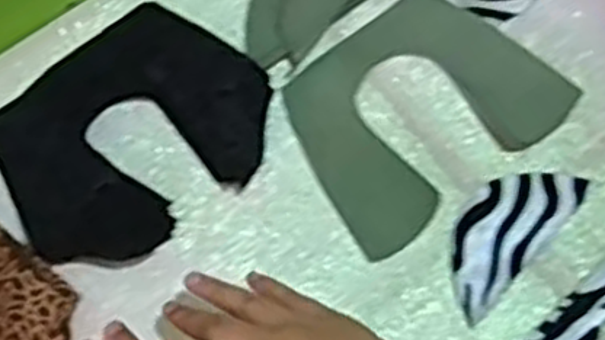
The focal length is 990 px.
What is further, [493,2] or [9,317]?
[493,2]

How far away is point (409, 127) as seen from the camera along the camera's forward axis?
0.604 metres

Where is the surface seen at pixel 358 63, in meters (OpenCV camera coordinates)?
(0.035, -0.067, 0.616)

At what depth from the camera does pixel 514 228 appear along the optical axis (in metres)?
0.578

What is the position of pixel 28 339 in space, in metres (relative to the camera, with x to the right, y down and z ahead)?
(-0.154, 0.095, 0.565)

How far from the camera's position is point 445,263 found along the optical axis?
0.571 m

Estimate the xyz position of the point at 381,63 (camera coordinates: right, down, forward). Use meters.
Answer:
(0.050, -0.067, 0.617)

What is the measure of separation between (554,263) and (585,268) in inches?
0.79

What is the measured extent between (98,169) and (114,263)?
5.6cm

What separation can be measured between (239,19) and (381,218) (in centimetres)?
15.6

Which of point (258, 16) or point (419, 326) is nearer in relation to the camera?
point (419, 326)

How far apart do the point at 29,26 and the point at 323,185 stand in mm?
219

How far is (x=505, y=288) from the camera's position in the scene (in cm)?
56.7

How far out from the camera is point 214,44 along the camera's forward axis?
60.0 cm

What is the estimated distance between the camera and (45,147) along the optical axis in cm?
58.7

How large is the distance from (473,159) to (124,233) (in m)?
0.212

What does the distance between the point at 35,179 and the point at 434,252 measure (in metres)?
0.238

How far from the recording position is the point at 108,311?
576 mm

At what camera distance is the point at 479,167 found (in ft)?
1.941

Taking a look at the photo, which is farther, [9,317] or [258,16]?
[258,16]

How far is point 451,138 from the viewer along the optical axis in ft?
1.967
